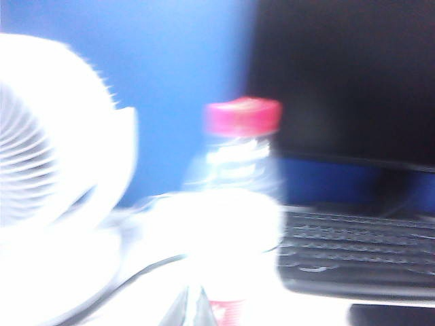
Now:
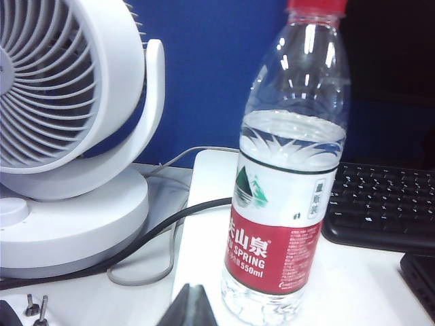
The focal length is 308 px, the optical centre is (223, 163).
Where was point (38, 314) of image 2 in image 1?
out of view
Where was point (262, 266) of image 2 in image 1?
out of view
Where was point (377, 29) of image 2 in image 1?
[321, 100]
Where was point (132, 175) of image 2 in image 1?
[102, 226]
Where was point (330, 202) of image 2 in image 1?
[285, 251]
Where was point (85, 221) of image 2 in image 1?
[54, 279]
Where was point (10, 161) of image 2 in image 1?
out of view
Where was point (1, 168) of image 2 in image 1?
out of view
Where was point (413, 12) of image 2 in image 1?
[351, 87]
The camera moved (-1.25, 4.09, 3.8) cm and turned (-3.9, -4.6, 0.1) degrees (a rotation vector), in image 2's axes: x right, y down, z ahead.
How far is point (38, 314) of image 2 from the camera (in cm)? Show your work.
In image 1: out of view, so can't triangulate
Depth ≈ 20.5 cm
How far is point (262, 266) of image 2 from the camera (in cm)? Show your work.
In image 1: out of view, so can't triangulate
Depth ≈ 19.6 cm
